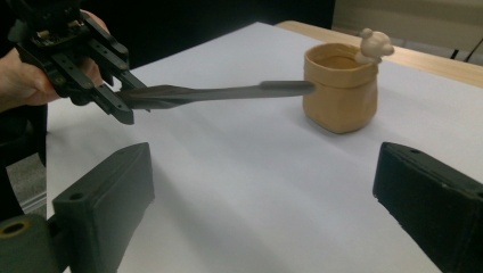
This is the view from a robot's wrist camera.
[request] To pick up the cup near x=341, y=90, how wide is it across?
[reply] I'd estimate 6.4 cm.
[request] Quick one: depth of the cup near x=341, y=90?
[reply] The cup near x=341, y=90 sits about 24.9 cm away.
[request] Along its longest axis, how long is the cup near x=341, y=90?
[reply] It comes to about 10.7 cm.
